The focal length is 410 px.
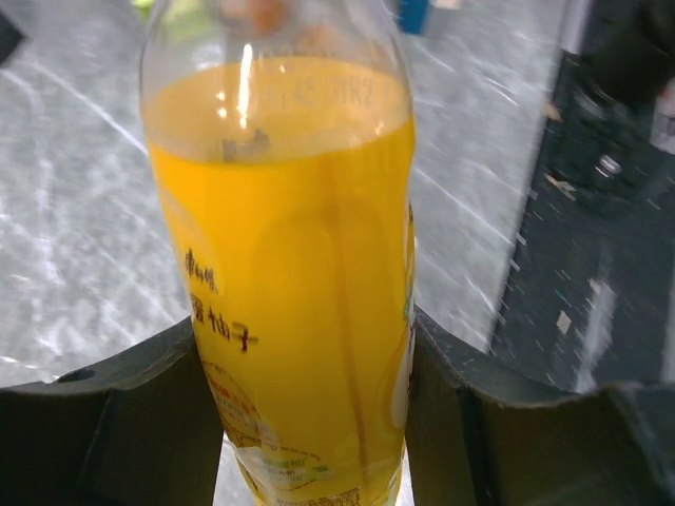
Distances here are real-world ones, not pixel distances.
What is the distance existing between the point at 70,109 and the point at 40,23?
3.54 inches

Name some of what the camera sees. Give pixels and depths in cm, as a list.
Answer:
- yellow-orange juice bottle [295,265]: 6.5 cm

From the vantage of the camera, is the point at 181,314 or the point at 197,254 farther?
the point at 181,314

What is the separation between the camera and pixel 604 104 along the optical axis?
32.1 cm

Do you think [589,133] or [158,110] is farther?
[589,133]

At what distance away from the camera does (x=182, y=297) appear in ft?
0.96

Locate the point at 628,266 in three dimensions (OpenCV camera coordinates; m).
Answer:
(0.211, 0.008, 0.296)

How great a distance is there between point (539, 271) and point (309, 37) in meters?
0.29

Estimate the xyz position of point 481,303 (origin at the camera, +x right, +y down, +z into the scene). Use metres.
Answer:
(0.103, 0.034, 0.293)

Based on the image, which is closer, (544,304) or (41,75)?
(544,304)

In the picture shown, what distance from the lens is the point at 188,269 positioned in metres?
0.07

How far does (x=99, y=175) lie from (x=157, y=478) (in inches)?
11.73

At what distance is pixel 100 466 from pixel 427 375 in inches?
2.59

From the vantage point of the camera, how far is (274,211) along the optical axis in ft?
0.20

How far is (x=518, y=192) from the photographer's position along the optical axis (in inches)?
12.34

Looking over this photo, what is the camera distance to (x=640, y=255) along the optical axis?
29.7cm

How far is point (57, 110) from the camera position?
0.33m

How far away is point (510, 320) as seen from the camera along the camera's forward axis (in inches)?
11.39
